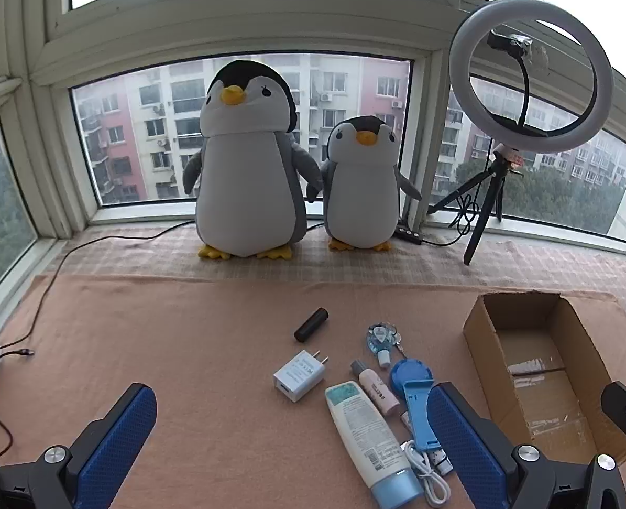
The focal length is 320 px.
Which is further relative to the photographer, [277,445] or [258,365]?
[258,365]

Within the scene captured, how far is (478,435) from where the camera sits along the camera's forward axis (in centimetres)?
7.2

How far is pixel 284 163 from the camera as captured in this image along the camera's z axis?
17.62 inches

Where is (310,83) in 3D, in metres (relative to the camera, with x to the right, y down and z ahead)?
(0.000, -0.284, 0.480)

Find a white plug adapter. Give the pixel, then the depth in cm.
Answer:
(299,375), 30.9 cm

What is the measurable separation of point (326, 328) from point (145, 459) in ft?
0.848

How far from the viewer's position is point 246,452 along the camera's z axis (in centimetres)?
25.8

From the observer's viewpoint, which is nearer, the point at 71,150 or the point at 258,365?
the point at 258,365

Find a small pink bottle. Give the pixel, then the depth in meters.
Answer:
(374, 388), 0.305 meters

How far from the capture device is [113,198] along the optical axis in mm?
597

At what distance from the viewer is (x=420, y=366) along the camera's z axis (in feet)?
1.085

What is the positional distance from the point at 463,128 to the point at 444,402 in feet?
1.881

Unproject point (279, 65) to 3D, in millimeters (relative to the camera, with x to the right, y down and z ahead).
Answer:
(-49, -310, 460)

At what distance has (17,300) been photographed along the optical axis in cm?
38.8

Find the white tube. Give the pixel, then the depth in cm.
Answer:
(372, 440), 24.9 cm

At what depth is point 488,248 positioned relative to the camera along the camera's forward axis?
561 mm

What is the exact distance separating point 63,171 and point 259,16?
1.518ft

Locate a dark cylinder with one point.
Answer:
(309,323)

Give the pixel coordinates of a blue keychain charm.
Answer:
(380,338)

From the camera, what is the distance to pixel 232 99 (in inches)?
14.84

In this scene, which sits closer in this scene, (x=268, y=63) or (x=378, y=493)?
(x=378, y=493)

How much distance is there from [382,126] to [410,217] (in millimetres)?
200
